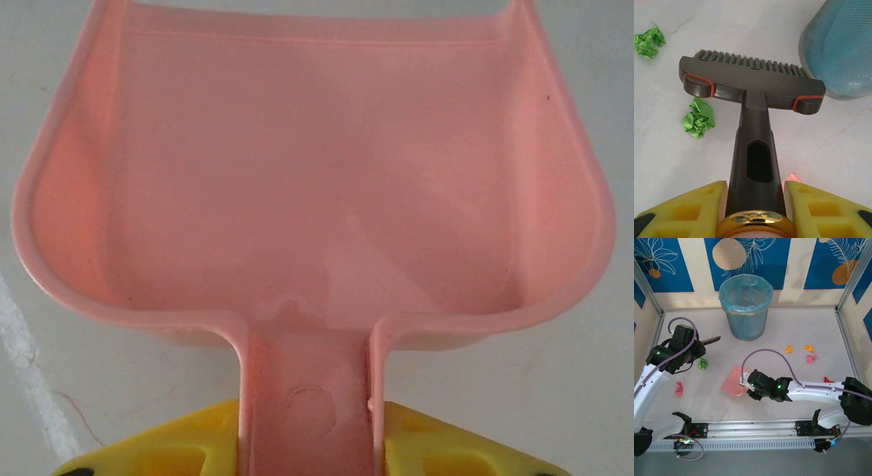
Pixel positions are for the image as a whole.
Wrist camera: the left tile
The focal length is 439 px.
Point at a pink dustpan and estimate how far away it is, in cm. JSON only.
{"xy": [309, 167], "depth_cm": 13.4}
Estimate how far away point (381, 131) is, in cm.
13.9
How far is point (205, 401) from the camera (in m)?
0.163
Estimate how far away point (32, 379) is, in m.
0.156
